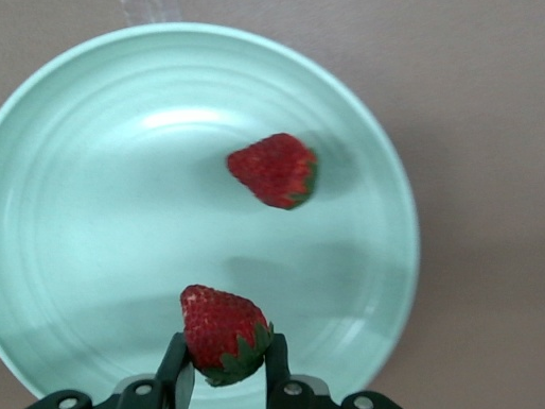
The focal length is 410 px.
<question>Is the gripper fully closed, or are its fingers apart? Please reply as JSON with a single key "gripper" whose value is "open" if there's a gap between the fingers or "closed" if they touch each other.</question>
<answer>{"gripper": "open"}</answer>
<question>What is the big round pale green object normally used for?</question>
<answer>It is a plate, normally used for serving or holding food.</answer>
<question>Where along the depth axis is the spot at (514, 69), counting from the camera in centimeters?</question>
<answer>19.1 cm</answer>
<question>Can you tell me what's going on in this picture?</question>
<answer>A dark gripper has a red strawberry between its fingers over a pale green plate, with another strawberry lying on the plate.</answer>
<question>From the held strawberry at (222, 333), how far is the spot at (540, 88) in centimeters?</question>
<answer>17.9 cm</answer>
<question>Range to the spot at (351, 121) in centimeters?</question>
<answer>17.2 cm</answer>
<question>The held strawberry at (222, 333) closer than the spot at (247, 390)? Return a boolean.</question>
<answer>true</answer>
